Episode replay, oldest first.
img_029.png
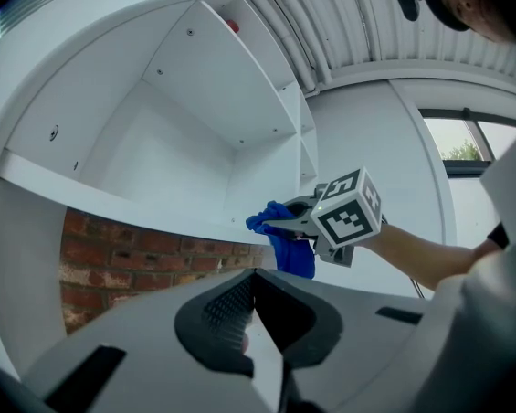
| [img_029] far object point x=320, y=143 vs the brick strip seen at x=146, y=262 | point x=320, y=143 |
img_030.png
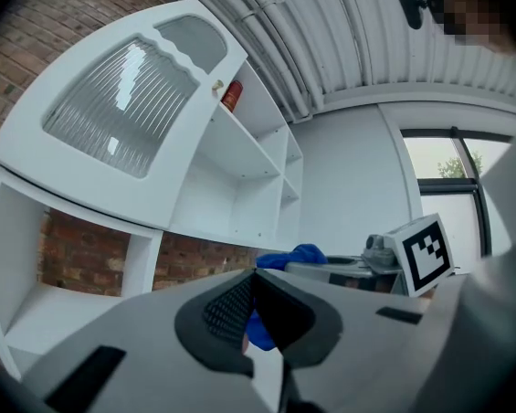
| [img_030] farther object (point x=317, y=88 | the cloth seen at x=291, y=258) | point x=317, y=88 |
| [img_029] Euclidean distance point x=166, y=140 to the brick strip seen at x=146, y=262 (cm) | 32.5 |
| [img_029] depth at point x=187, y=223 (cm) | 11.3 |
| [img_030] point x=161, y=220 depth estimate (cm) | 18.6 |
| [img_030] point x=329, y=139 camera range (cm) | 118.5 |
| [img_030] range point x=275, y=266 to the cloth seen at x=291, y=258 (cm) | 2.4 |
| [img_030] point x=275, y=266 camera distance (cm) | 17.4 |
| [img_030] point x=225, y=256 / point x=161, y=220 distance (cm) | 59.5 |
